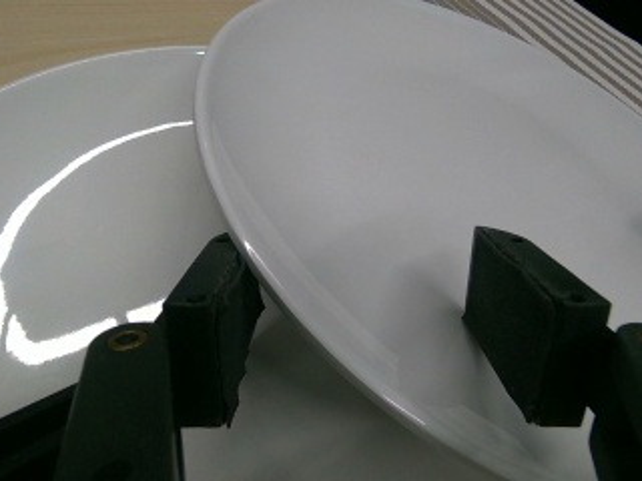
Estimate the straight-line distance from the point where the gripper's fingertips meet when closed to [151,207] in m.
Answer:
0.07

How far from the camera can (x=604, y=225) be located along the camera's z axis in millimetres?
172

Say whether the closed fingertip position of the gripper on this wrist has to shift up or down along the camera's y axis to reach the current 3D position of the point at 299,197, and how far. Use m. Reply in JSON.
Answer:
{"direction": "up", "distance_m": 0.019}

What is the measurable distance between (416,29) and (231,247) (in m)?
0.16

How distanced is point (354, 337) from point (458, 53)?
0.16 meters

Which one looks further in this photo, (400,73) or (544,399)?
(400,73)

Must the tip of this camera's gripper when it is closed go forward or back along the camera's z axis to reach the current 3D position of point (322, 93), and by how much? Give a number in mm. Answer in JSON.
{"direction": "forward", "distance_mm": 45}

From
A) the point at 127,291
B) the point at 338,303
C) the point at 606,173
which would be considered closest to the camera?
the point at 338,303

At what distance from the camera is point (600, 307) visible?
0.218 ft

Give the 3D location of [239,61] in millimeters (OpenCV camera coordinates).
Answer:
(-24, -52, 128)

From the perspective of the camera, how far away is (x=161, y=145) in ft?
0.50

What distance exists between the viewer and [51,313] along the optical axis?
11.2 cm

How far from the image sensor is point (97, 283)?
0.12m

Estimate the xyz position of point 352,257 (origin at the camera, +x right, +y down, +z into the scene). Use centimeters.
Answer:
(0.8, 0.4, 11.0)

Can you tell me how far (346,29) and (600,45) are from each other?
31.1 cm

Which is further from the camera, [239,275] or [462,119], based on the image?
[462,119]

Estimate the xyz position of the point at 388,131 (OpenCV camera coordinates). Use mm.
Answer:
(26, -41, 164)

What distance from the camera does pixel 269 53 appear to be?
143 millimetres

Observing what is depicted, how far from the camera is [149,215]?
138 mm

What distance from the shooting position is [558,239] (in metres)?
0.16

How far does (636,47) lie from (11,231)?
500mm

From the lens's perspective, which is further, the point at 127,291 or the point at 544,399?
the point at 127,291

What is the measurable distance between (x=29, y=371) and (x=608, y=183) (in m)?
0.22

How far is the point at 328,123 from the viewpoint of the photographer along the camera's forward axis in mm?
151

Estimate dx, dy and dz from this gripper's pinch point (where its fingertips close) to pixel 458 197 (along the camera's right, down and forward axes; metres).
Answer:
(0.038, -0.023, 0.044)

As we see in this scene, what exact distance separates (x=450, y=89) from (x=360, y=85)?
0.149ft

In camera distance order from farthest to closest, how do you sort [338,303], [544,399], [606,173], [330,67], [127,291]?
[606,173] → [330,67] → [127,291] → [338,303] → [544,399]
